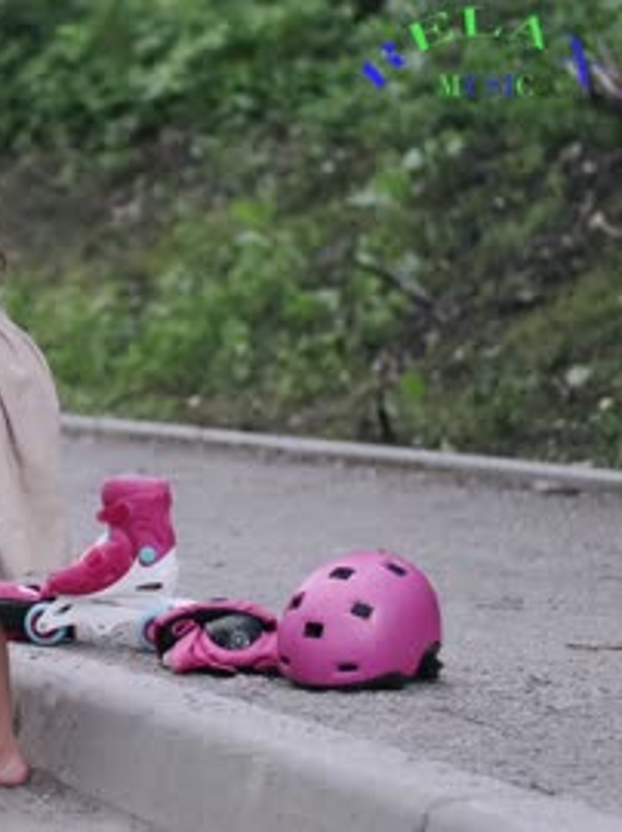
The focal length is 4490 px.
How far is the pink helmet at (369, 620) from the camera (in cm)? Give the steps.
Endpoints: (276, 623), (443, 623)
Physical span ≈ 32.8 cm
Apparent span = 443 - 276 = 167 px
Distance from the camera = focal length · physical span / apparent span = 4490 · 32.8 / 167 = 881.9 cm
